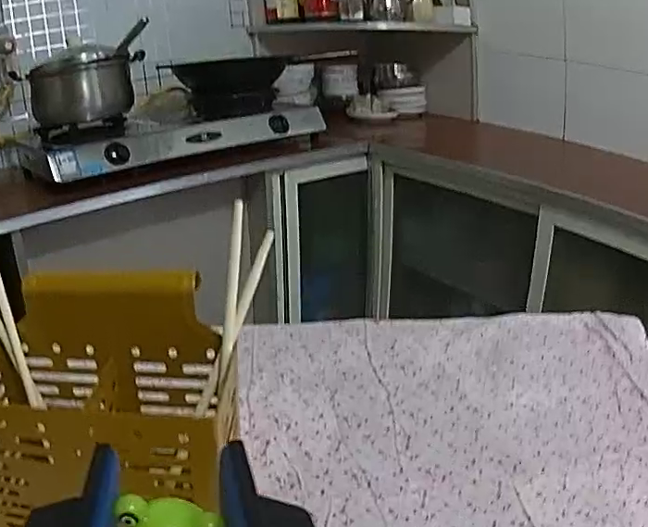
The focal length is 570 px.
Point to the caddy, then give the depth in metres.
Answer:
(61, 442), 0.253 metres

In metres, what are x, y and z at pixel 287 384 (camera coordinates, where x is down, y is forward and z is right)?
(0.106, 0.494, -0.031)

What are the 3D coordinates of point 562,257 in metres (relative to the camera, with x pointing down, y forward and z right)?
(-0.020, 1.139, 0.513)

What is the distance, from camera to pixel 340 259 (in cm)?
156.8

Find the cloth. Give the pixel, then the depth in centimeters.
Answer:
(489, 488), 37.9 centimeters

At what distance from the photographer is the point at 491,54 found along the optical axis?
174.1 cm

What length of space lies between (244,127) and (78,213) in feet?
1.546

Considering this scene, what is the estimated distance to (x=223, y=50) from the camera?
179.0cm

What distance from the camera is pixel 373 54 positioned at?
2.039m

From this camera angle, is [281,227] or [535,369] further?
[281,227]

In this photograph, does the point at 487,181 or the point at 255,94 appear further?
the point at 255,94

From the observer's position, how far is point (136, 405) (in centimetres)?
33.1

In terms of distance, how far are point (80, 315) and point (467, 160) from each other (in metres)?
1.143

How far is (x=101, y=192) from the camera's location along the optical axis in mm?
1066

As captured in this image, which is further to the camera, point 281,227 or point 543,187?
point 281,227

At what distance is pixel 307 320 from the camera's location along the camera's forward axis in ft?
5.125

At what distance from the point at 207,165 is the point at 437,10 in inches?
39.56

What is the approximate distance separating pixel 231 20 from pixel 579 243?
1.304 meters

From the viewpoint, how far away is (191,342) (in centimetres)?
31.9
